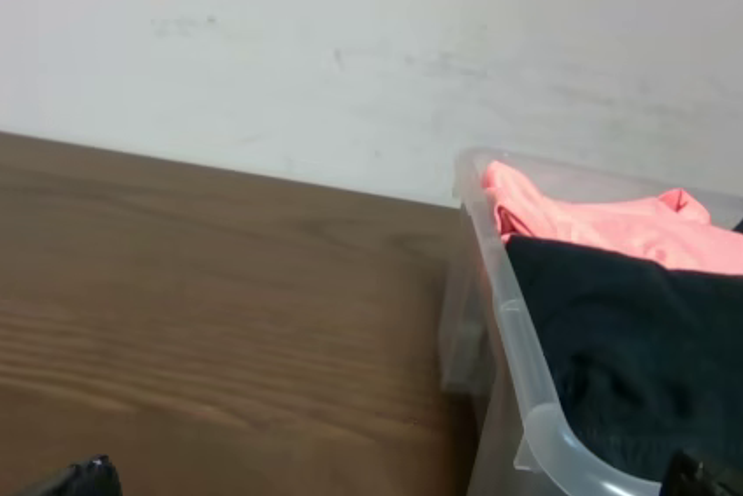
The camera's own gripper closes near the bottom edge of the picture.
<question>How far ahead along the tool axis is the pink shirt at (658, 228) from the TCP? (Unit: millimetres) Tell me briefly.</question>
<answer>Still 229mm.</answer>
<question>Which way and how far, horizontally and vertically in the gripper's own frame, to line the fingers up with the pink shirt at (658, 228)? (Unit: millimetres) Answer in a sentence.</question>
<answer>The sideways and vertical offset from the gripper's axis to the pink shirt at (658, 228) is 158mm to the right and 42mm down.</answer>
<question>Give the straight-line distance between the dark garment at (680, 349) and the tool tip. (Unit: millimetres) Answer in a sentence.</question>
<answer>The fingertips are 168mm from the dark garment at (680, 349).</answer>
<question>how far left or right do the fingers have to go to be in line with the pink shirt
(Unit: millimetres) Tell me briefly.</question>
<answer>Approximately 158mm to the right.</answer>
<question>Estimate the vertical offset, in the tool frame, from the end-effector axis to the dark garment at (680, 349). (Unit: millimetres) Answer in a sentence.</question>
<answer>The TCP, moving up or down in the gripper's frame to center on the dark garment at (680, 349), needs to go 47mm down.</answer>
